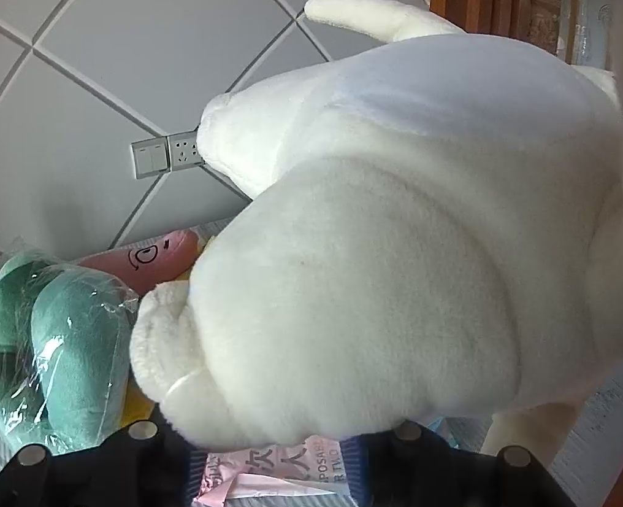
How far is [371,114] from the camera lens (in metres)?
0.081

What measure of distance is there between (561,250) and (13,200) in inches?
34.74

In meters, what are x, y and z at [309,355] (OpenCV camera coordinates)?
(0.000, 0.019, 0.068)

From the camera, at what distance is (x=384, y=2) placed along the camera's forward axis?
0.158 meters

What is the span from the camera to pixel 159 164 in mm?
785

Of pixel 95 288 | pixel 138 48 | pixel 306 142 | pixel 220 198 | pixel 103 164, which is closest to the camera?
pixel 306 142

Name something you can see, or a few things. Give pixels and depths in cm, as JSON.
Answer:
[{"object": "white plush toy", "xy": [395, 278], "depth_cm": 6.8}, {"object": "pink packet", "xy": [273, 474], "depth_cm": 34.7}]

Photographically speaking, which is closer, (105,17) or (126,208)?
(105,17)

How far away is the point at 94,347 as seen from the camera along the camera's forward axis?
0.293m

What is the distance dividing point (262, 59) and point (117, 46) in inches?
13.40

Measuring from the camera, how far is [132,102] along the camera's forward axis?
68.0 centimetres

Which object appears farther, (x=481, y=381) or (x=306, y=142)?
(x=306, y=142)

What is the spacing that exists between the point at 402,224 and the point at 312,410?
0.129 feet

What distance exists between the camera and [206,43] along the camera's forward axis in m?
0.704

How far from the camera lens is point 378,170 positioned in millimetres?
75

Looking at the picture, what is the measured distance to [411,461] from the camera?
6.8 centimetres

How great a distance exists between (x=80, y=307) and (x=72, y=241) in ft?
1.876

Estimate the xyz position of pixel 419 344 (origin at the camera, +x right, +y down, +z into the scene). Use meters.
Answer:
(0.020, 0.017, 0.067)
